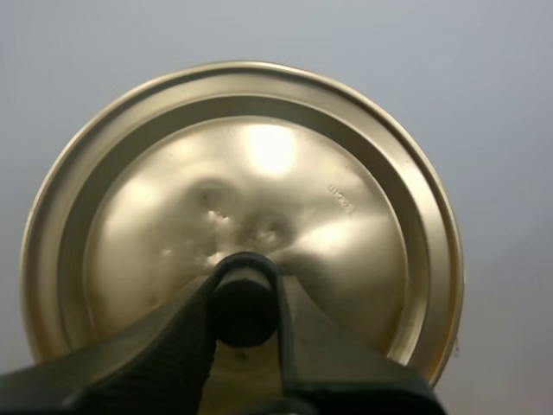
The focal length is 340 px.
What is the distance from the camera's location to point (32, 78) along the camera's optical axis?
32.8cm

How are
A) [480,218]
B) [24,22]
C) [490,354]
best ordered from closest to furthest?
[24,22], [480,218], [490,354]

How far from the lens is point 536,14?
0.343 metres

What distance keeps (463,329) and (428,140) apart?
0.946ft

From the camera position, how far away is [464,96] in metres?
0.360

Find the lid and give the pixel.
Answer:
[260,173]

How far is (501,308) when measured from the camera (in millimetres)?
471

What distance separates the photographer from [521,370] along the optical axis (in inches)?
20.56

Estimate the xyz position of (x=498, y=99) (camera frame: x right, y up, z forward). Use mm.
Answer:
(237, 117, 365)

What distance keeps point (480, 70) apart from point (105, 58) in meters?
0.388

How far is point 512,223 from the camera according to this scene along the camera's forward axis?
0.424 meters

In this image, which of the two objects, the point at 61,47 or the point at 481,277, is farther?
the point at 481,277

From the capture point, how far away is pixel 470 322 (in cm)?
47.2

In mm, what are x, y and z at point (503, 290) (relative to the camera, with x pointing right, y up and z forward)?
(305, -117, 461)

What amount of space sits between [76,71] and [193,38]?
121mm

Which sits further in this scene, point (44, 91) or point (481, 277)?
point (481, 277)

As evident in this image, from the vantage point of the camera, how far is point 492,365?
1.670 ft

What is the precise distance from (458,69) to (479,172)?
121mm
